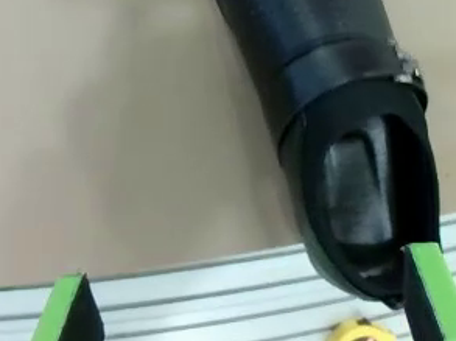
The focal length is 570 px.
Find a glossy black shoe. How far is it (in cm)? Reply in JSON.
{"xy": [343, 100], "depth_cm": 24.0}
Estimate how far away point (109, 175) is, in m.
0.317
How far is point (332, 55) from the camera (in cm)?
24.5
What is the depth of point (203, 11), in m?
0.311
